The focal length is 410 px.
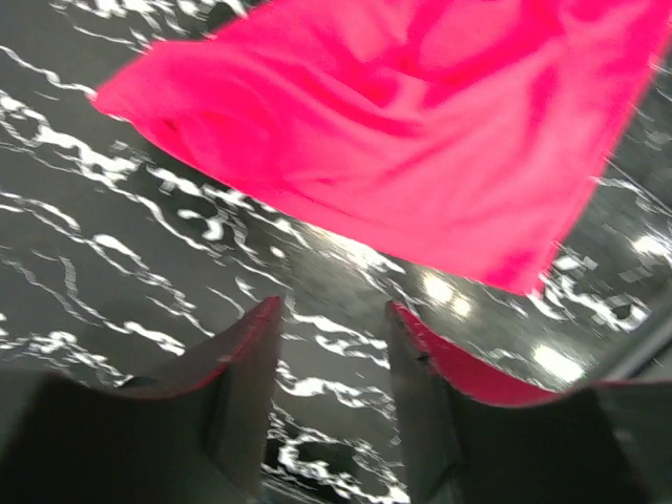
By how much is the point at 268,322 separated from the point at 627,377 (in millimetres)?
345

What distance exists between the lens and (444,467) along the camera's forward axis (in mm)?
69

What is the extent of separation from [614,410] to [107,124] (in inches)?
12.22

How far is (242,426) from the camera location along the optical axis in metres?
0.088

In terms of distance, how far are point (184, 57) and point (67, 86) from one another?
91 millimetres

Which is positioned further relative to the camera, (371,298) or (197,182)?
(371,298)

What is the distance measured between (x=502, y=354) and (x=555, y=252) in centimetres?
9.1

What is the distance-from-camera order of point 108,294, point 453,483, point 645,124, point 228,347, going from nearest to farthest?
point 453,483 → point 228,347 → point 645,124 → point 108,294

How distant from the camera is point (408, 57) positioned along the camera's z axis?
9.47 inches

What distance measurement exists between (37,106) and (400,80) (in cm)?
23.6

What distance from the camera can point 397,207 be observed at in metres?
0.279

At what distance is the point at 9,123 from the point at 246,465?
29.9 cm

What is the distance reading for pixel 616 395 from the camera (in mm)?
33

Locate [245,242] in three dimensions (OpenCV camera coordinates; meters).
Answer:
(-0.067, -0.010, 0.297)

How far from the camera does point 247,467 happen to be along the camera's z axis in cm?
9.5

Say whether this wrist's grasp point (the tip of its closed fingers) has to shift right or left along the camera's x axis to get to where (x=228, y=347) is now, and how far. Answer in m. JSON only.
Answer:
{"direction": "left", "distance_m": 0.024}

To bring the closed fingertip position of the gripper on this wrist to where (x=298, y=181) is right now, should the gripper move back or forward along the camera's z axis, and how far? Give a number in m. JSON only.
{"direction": "forward", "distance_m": 0.121}

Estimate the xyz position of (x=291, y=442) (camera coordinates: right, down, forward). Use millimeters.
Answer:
(-41, 167, 365)

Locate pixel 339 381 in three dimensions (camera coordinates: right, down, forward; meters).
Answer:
(0.002, 0.104, 0.339)

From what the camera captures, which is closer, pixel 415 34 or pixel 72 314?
pixel 415 34

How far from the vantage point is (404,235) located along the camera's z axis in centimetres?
28.7

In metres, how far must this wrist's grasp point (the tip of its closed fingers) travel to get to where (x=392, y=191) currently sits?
0.146

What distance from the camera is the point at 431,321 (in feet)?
1.040

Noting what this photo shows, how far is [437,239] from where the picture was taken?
28.8 cm

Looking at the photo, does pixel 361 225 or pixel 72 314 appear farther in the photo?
pixel 72 314

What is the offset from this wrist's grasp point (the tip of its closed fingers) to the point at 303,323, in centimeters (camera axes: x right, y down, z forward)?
(-2.4, 3.4, 17.1)

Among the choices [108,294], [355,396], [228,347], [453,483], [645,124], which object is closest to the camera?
[453,483]
